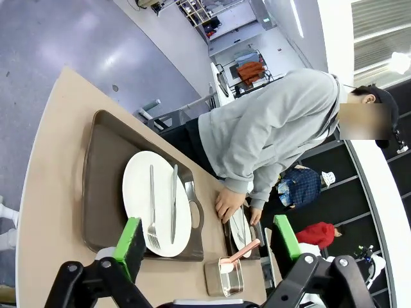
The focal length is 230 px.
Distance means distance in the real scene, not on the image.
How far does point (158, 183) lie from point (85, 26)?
1785 mm

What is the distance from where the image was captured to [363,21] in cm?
247.3

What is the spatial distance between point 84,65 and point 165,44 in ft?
5.918

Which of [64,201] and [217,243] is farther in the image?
[217,243]

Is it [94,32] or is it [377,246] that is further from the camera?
[377,246]

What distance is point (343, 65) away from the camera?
10.005 feet

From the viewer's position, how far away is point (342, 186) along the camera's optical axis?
3.714 meters

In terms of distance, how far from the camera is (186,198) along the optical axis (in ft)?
2.131

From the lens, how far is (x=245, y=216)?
3.766 ft

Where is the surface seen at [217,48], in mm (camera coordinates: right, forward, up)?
(286, 4799, 2422)

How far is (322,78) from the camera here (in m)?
0.733

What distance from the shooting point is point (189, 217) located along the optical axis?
624 millimetres

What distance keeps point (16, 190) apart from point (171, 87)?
2260 millimetres

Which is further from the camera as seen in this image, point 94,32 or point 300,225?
point 300,225

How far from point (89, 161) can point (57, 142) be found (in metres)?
0.073

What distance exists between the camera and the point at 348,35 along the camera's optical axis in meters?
2.558

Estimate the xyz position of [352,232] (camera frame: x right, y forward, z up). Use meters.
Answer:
(2.670, 3.498, -1.366)
